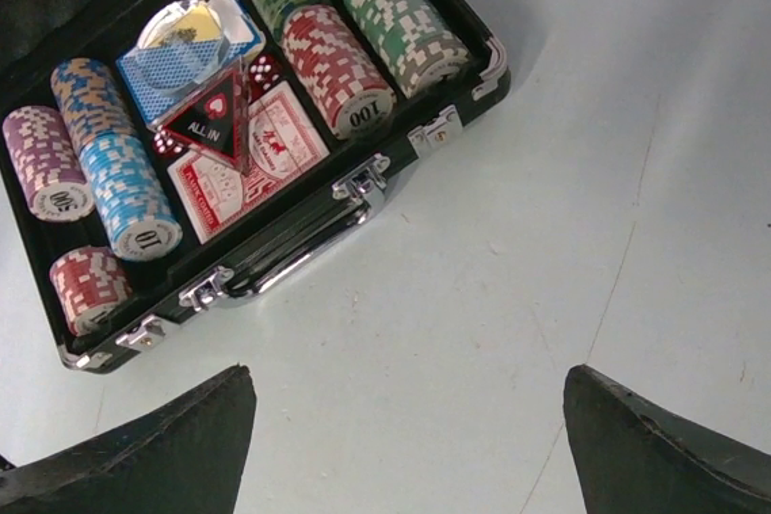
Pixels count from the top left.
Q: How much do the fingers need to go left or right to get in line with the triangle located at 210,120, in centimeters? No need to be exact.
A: left 11 cm
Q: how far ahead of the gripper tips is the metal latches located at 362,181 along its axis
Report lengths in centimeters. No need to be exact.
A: 16 cm
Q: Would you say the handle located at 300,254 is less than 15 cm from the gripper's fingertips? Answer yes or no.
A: no
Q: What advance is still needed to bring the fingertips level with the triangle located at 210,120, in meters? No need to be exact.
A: 0.22 m
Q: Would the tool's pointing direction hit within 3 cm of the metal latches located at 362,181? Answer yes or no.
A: no
